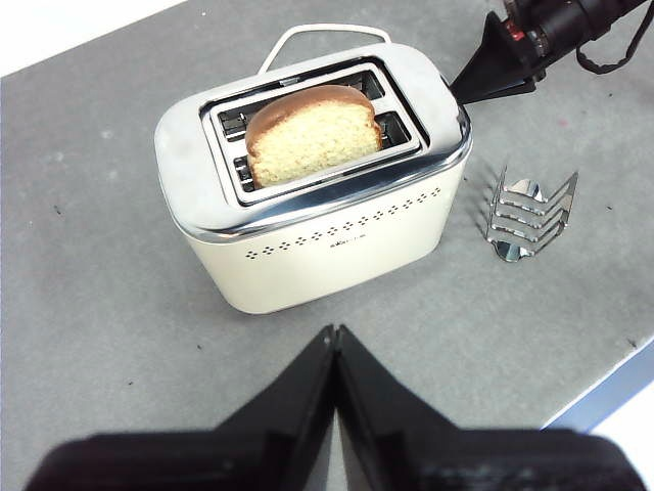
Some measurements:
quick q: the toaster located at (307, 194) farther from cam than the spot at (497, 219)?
Nope
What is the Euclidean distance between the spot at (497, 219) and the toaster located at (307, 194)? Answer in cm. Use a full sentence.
Taking depth into account, the spot at (497, 219) and the toaster located at (307, 194) are 28.5 cm apart.
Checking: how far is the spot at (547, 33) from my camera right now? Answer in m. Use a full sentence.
The distance between the lens and the spot at (547, 33) is 0.480 m.
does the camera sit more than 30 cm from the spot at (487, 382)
Yep
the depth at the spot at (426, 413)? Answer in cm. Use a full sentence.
The z-distance from the camera to the spot at (426, 413) is 8.3 cm.
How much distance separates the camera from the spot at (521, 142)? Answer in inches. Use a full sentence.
The estimated depth of the spot at (521, 142) from the camera is 23.2 in.
